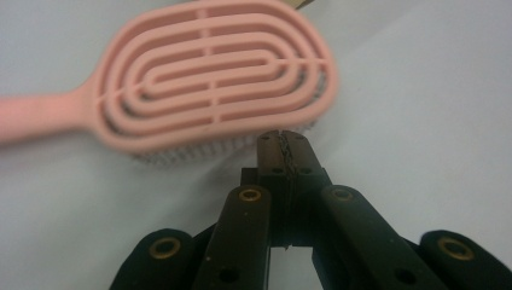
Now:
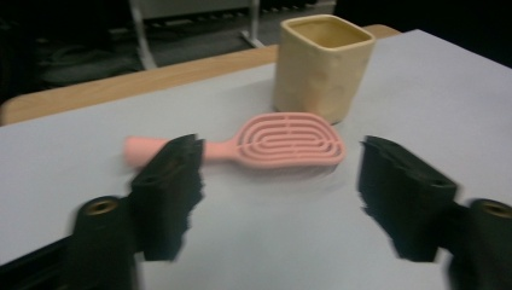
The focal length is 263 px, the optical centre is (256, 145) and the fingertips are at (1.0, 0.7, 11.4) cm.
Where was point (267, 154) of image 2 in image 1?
[151, 115]
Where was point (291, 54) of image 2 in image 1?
out of view
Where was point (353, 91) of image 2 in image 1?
out of view
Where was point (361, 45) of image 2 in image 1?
out of view
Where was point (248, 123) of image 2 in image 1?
[118, 40]
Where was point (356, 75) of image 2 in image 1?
out of view
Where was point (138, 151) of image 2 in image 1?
out of view
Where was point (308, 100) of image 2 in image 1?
out of view
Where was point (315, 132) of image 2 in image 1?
[270, 42]
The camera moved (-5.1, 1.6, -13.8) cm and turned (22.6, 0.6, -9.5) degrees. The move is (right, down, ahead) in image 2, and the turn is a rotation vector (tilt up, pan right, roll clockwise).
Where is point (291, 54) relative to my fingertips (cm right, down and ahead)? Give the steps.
Same point in image 1: out of view, so can't triangulate
Estimated depth ≈ 28.1 cm
Right of the camera = (x - centre x) * depth / focal length = (291 - 256) * 28.1 / 263 = 3.7 cm
Down from the camera = (y - centre y) * depth / focal length = (54 - 145) * 28.1 / 263 = -9.7 cm
From the fingertips = (right, down, depth) - fingertips = (3.7, -9.7, 28.1) - (1.0, 0.7, 11.4) = (2.7, -10.4, 16.7) cm
Would closing now pinch that exact spot? no
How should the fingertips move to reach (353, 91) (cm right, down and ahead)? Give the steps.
Same point in image 1: out of view, so can't triangulate
Estimated depth ≈ 30.4 cm
Right of the camera = (x - centre x) * depth / focal length = (353 - 256) * 30.4 / 263 = 11.2 cm
Down from the camera = (y - centre y) * depth / focal length = (91 - 145) * 30.4 / 263 = -6.2 cm
From the fingertips = (right, down, depth) - fingertips = (11.2, -6.2, 30.4) - (1.0, 0.7, 11.4) = (10.2, -6.9, 19.0) cm
Would closing now pinch that exact spot? no
